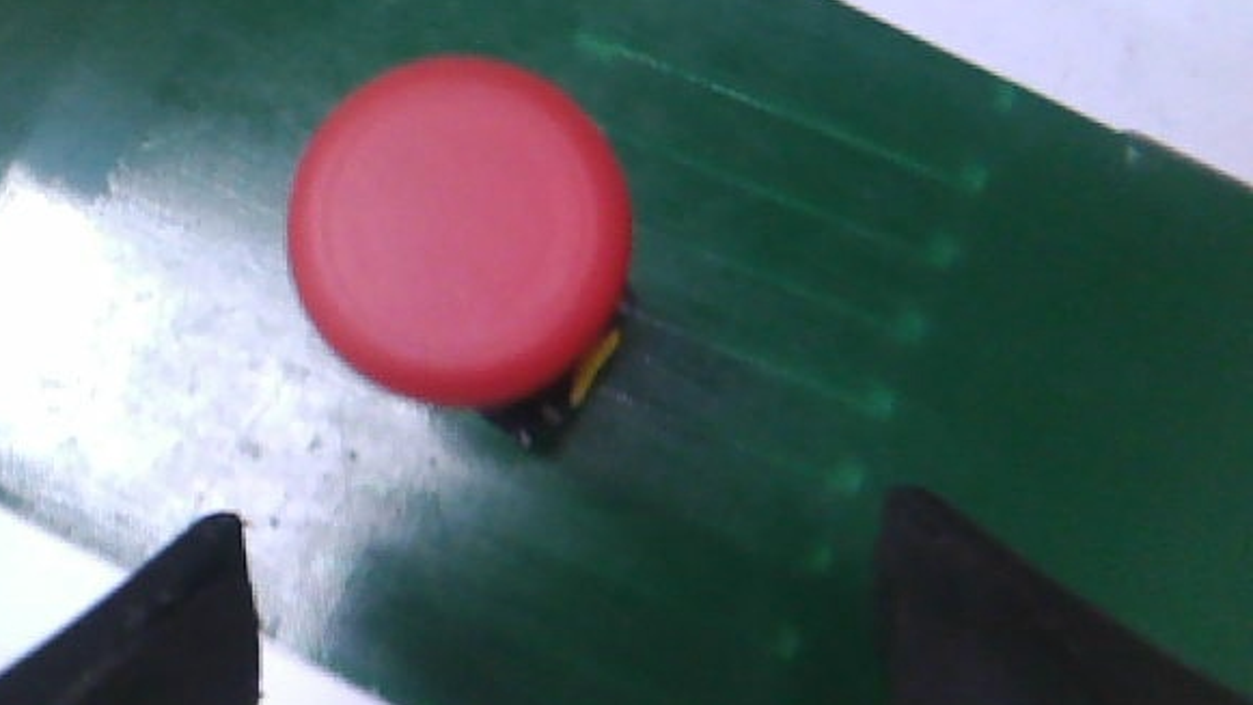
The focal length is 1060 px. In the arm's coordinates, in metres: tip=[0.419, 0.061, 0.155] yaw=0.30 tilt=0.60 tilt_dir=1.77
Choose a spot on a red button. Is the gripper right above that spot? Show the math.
Red button: pixel (460, 201)
Spot straight below the gripper: (555, 574)
Gap right in the picture ~ -0.013 m
Gap up in the picture ~ 0.040 m
Picture right, in the arm's axes = (cos(yaw), sin(yaw)) = (cos(0.30), sin(0.30)) = (0.955, 0.296)
Picture up, in the arm's axes = (-sin(yaw), cos(yaw)) = (-0.296, 0.955)
Move = gap right * picture right + gap up * picture up = -0.013 * (0.955, 0.296) + 0.040 * (-0.296, 0.955) = (-0.024, 0.034) m
Goal = tip + move = (0.419, 0.061) + (-0.024, 0.034) = (0.395, 0.095) m
Length of the move = sqrt((-0.024)**2 + 0.034**2) = 0.042 m
Lined up (within 0.02 m)? 0.042 >= 0.02, so no
